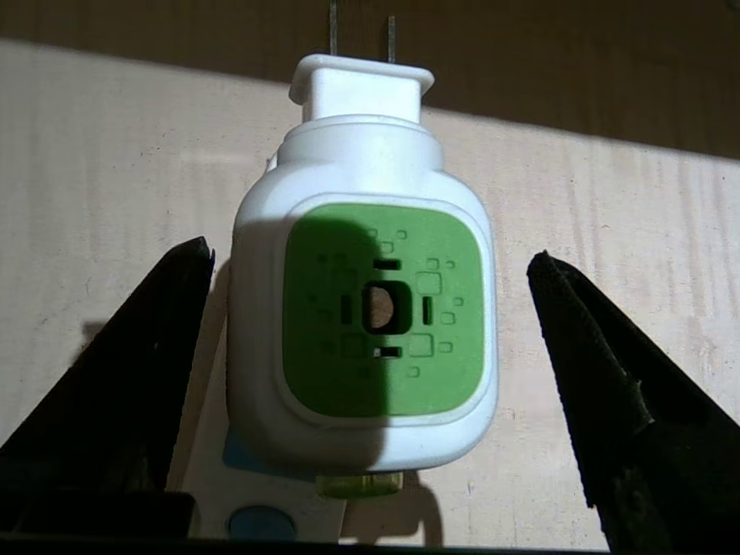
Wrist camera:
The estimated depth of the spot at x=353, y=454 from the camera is 3.3 in.
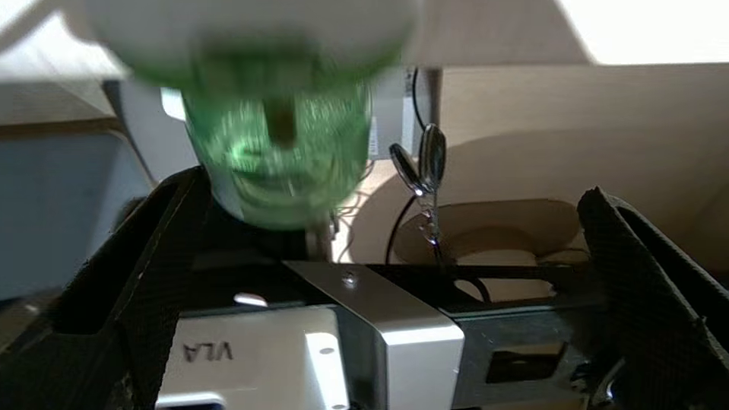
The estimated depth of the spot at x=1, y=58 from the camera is 8.0 in.
